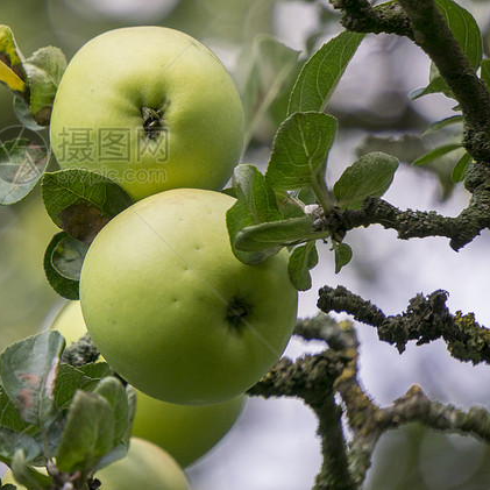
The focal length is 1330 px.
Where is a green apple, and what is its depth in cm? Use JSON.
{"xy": [184, 300], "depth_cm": 44.8}
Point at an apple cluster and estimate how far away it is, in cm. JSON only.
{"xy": [169, 236], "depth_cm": 45.0}
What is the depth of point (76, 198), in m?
0.482
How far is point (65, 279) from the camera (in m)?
0.499
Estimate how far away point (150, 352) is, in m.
0.452
